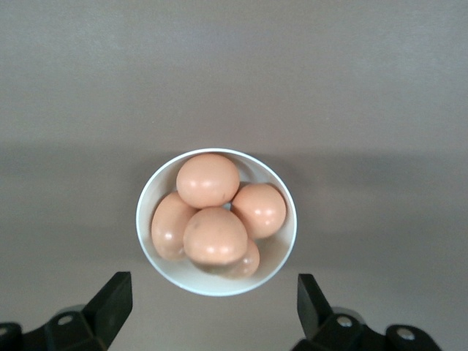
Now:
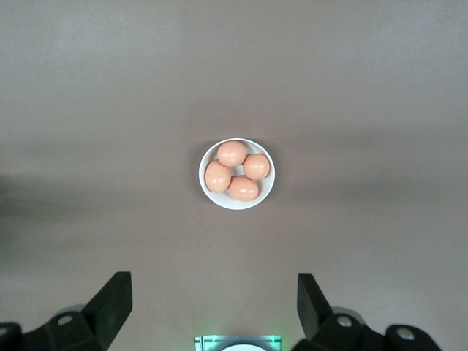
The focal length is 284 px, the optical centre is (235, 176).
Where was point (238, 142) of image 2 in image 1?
[221, 157]
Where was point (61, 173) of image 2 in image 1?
out of view
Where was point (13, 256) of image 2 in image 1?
out of view
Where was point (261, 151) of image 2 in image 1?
[269, 178]
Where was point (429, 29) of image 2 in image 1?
out of view
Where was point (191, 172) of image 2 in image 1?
[132, 212]
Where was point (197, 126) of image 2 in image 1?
[144, 122]
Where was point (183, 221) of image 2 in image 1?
hidden
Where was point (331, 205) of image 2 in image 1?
[392, 283]
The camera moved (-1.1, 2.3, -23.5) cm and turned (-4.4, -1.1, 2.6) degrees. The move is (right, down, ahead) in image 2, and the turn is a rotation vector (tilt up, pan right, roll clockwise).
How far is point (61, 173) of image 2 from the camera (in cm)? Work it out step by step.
In image 1: out of view, so can't triangulate
Depth ≈ 50.0 cm
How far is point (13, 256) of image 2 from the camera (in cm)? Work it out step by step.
In image 1: out of view, so can't triangulate
Depth ≈ 56.0 cm
